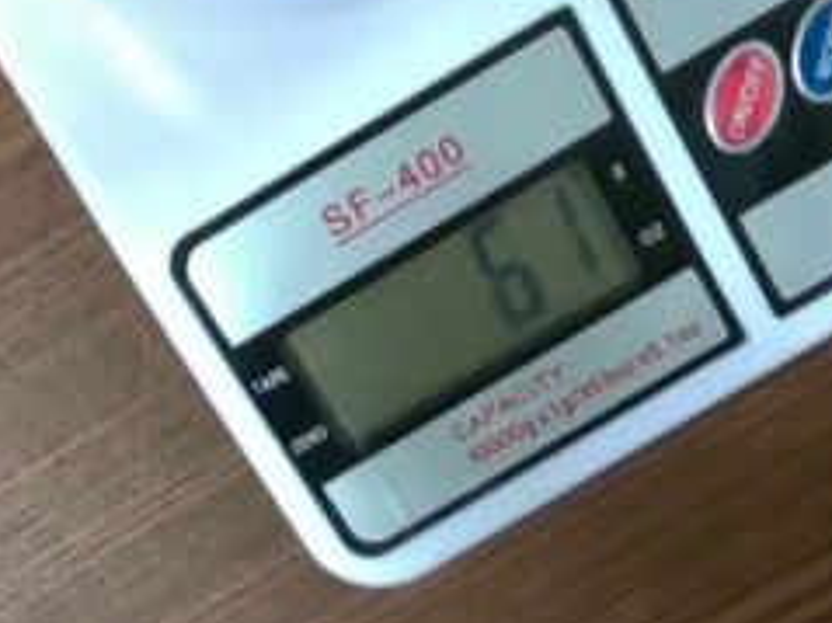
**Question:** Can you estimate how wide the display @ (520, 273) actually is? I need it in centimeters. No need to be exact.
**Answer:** 2 cm

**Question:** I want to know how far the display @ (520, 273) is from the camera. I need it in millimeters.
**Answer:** 165 mm

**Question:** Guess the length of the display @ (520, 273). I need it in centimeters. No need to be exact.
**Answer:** 5 cm

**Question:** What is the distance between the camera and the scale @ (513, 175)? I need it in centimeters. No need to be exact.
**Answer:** 16 cm

